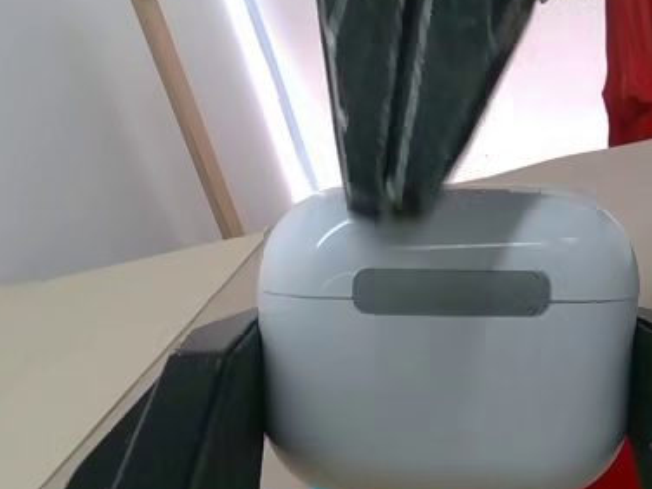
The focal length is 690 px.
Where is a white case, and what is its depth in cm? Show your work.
Position in the image: (446, 349)
Endpoints: (264, 345), (630, 345)
Size in pixels = 630 - 264 = 366 px
Real size ≈ 4.7 cm
Distance = focal length * real size / size in pixels = 690 * 4.7 / 366 = 8.9 cm
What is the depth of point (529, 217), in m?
0.084
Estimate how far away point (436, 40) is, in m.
0.070
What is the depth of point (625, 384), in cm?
8.9
